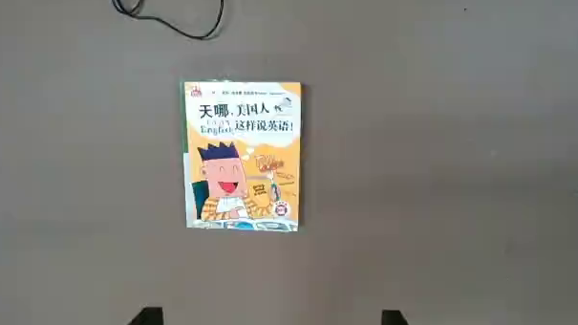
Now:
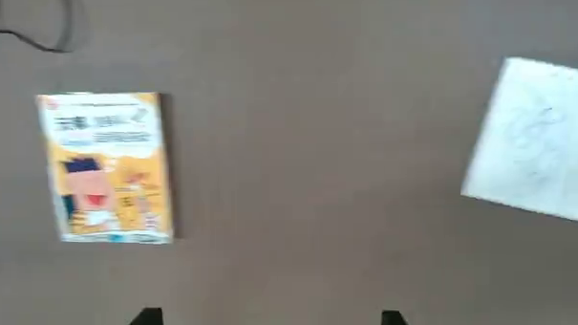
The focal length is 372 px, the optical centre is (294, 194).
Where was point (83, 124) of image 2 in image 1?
[225, 112]
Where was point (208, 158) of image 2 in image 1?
[342, 149]
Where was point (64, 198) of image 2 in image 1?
[196, 184]
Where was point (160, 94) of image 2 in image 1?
[302, 85]
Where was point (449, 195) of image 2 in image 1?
[570, 192]
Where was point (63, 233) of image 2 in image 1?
[191, 219]
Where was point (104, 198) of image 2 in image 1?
[237, 185]
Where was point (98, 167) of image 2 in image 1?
[235, 155]
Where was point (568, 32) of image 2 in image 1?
out of view
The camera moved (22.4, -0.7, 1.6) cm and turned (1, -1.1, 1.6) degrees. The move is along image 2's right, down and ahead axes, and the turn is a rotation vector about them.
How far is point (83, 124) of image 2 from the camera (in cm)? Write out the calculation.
Match in image 1: (225, 112)
Lens distortion: small
With the camera's turn undone = (225, 112) rotated by (-1, 1.1, -1.6) degrees = (230, 121)
Shift in x = 230 - 83 = 147 px
Pixels from centre = 230 - 294 = -64 px
Depth = (focal length · move right - pixels from centre · move ahead) / shift = (372 · 22.4 - (-64) · 1.6) / 147 = (8332.8 - (-102.4)) / 147 = 8435.2 / 147 = 57.4 cm
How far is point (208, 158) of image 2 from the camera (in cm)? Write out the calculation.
Match in image 1: (342, 149)
Lens distortion: small
With the camera's turn undone = (342, 149) rotated by (-1, 1.1, -1.6) degrees = (348, 154)
Shift in x = 348 - 208 = 140 px
Pixels from centre = 348 - 294 = 54 px
Depth = (focal length · move right - pixels from centre · move ahead) / shift = (372 · 22.4 - 54 · 1.6) / 140 = (8332.8 - 86.4) / 140 = 8246.4 / 140 = 58.9 cm
